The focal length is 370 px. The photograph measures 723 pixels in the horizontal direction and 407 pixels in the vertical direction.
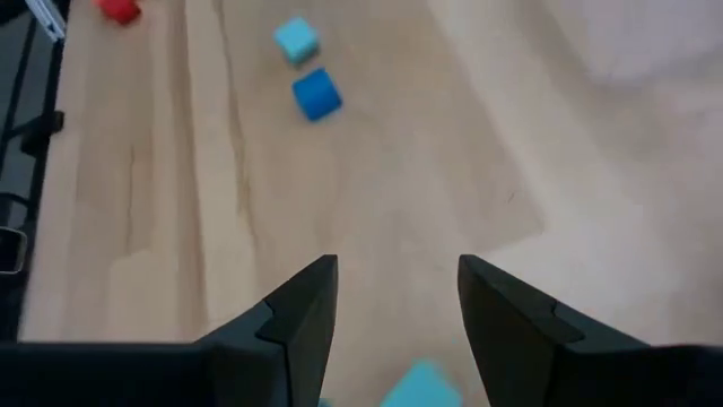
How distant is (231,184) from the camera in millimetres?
299

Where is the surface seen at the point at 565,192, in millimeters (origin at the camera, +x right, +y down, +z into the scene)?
(120, -8, 219)

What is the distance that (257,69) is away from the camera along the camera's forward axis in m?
0.342

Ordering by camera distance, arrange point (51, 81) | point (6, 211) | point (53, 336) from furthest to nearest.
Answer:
point (51, 81), point (6, 211), point (53, 336)

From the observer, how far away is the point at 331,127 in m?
0.290

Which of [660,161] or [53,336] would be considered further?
[53,336]

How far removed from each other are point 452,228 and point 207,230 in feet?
0.621

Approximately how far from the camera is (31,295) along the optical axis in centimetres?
32.2

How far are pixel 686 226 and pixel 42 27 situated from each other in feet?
2.427

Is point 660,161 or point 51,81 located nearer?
point 660,161

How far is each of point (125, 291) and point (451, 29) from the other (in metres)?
0.333

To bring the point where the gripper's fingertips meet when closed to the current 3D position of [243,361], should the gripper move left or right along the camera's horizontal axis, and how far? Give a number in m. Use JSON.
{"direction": "left", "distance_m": 0.025}

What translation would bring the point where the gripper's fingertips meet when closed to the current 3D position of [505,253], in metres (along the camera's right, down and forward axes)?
(0.072, 0.009, 0.107)

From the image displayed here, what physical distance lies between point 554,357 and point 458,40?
0.902 feet

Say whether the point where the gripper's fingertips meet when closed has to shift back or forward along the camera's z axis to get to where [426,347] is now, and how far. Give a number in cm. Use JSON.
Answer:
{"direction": "forward", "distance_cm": 10.1}

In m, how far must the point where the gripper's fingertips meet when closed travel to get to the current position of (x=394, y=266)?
0.127

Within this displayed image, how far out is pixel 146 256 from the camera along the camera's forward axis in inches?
11.76

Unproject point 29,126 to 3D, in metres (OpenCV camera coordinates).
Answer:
(-0.383, -0.092, 0.415)

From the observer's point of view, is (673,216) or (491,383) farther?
(673,216)

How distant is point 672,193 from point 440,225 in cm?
12.9

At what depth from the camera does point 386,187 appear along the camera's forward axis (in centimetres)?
25.6

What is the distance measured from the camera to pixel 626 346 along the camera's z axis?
0.185ft

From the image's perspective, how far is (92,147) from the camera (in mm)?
374

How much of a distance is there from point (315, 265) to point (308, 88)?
220 millimetres

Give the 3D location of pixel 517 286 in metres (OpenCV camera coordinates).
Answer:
(0.034, 0.018, 0.082)

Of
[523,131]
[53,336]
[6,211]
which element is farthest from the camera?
[6,211]

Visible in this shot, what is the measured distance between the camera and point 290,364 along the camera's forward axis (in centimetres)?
6.0
